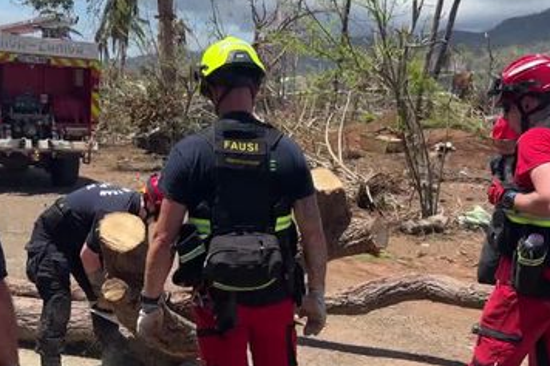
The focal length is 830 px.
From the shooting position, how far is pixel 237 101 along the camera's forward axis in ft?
11.2

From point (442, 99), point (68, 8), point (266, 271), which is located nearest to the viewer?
point (266, 271)

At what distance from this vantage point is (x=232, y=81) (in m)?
3.40

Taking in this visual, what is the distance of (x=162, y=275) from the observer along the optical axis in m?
3.42

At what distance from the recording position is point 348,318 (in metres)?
6.87

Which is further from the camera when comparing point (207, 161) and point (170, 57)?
point (170, 57)

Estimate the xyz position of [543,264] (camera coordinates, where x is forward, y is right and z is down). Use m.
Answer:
(3.47, 1.11, 0.34)

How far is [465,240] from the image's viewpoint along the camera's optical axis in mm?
10662

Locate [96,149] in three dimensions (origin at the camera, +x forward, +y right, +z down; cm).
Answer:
(1799, -386, -73)

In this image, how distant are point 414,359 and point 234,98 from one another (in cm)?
318

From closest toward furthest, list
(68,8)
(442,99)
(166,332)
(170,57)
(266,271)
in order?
(266,271) < (166,332) < (442,99) < (170,57) < (68,8)

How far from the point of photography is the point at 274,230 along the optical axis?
11.2ft

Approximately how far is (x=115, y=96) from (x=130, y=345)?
47.2 feet

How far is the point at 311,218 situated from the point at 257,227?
0.81ft

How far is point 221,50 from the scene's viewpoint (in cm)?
337

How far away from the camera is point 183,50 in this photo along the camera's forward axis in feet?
60.1

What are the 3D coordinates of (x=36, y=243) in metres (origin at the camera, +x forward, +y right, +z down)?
(5.09, -1.47, 0.37)

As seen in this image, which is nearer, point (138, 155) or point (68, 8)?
point (138, 155)

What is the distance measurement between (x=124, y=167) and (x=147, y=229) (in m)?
12.1

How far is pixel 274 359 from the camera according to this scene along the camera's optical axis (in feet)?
11.3

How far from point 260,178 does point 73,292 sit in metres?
2.97

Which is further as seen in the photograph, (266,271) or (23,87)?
(23,87)

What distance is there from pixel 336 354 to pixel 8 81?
375 inches
